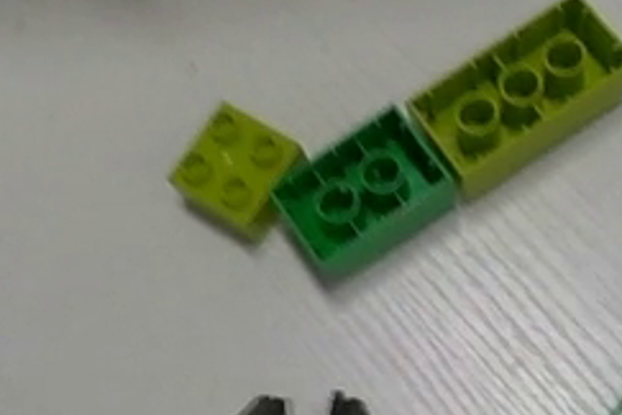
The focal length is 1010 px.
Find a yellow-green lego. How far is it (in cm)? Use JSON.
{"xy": [239, 154], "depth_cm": 31.3}
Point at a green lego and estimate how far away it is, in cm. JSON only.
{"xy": [564, 70], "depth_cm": 30.2}
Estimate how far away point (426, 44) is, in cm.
33.5
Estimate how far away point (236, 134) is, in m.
0.314
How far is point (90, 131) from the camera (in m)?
0.346
